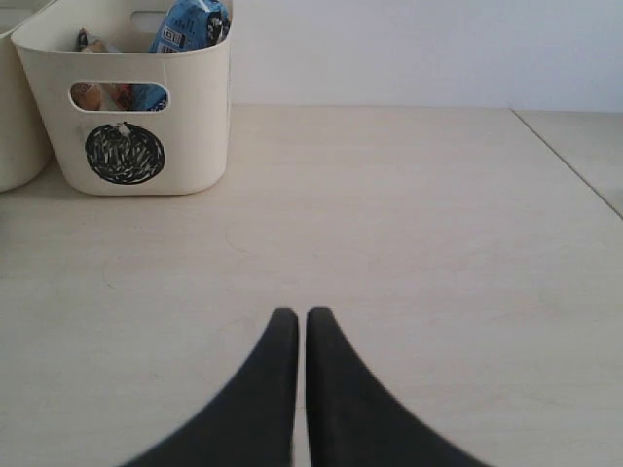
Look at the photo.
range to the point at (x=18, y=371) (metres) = 0.31
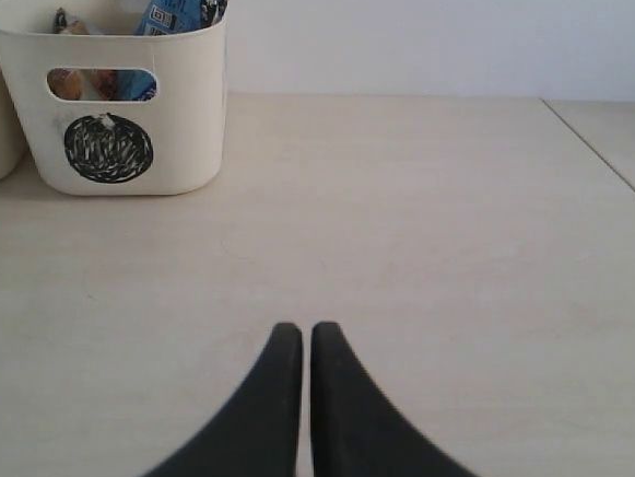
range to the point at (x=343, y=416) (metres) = 0.08
